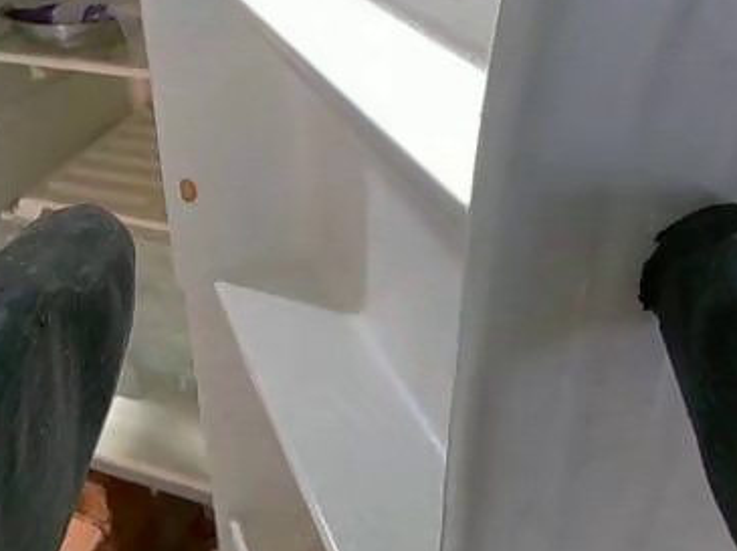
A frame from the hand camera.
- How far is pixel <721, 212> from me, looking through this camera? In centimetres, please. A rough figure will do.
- Roughly 10 cm.
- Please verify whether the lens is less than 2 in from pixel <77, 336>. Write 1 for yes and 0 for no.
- 0
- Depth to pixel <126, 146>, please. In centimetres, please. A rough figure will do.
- Roughly 89 cm.
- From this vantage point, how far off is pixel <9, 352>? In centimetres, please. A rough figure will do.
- Roughly 7 cm.
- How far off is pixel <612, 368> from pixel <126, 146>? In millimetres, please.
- Roughly 847 mm.
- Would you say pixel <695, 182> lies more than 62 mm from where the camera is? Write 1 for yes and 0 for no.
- 1
